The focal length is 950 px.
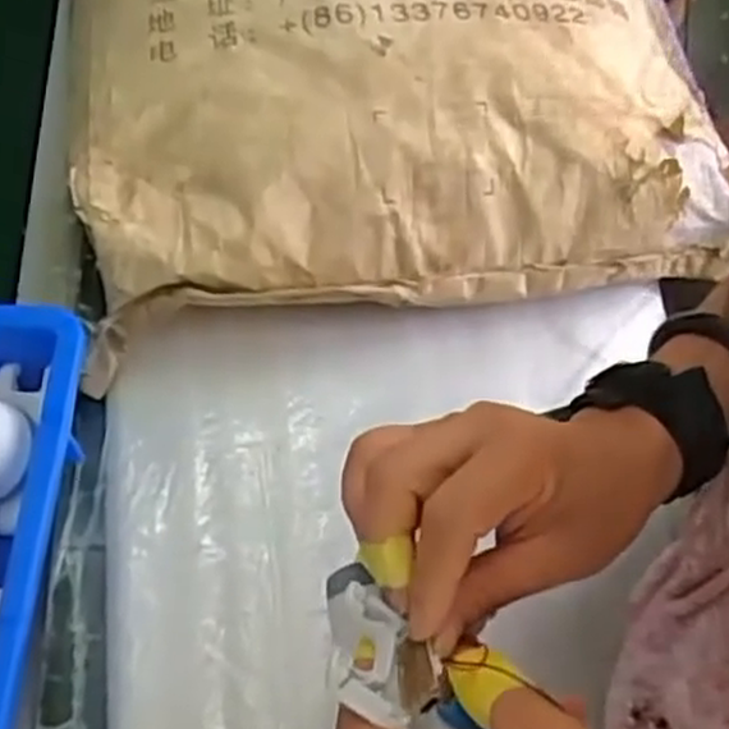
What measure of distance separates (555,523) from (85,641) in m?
0.327

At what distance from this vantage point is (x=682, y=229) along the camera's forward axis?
630 mm

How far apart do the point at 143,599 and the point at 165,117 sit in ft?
0.975

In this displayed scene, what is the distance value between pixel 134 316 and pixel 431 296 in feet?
0.624

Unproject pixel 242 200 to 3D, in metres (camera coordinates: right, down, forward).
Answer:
(-0.075, -0.103, 0.585)

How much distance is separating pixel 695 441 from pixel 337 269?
0.922 feet

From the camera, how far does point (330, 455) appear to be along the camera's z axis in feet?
1.976

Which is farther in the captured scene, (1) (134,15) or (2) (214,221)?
(1) (134,15)

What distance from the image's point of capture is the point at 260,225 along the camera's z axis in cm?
58.7

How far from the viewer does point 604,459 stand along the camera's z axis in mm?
350

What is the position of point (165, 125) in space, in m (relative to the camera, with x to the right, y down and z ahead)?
(-0.127, -0.153, 0.600)

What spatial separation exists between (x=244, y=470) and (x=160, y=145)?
0.694 ft

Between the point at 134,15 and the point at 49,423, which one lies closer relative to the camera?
the point at 49,423

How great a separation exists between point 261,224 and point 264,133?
0.185 feet

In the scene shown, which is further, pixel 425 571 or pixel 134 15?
pixel 134 15

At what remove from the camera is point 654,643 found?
463 mm

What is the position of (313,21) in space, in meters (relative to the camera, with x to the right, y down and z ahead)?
(-0.033, -0.226, 0.613)

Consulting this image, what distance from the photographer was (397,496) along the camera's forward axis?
32.8 centimetres

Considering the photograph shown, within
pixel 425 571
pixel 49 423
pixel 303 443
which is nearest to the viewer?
pixel 425 571

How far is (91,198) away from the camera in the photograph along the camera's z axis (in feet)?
1.925

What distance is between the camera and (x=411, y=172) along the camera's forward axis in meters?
0.593

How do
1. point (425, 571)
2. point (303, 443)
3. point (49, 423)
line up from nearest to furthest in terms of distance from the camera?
point (425, 571), point (49, 423), point (303, 443)

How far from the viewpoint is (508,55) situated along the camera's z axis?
0.620m
